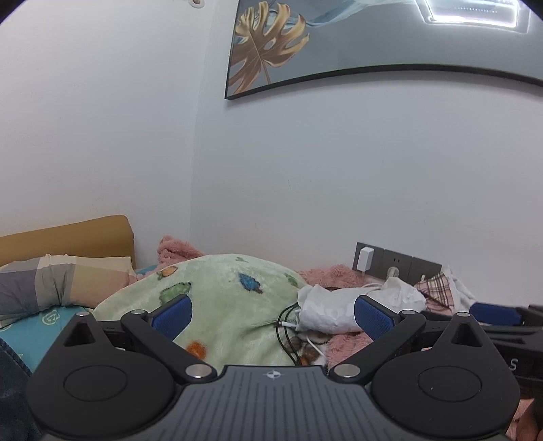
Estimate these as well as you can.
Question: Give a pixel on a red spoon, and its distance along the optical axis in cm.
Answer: I don't see the red spoon anywhere in the frame.

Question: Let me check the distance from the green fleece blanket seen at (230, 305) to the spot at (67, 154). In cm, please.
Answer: Roughly 103 cm in a straight line.

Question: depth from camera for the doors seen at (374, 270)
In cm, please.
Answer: No doors in view, so I can't say.

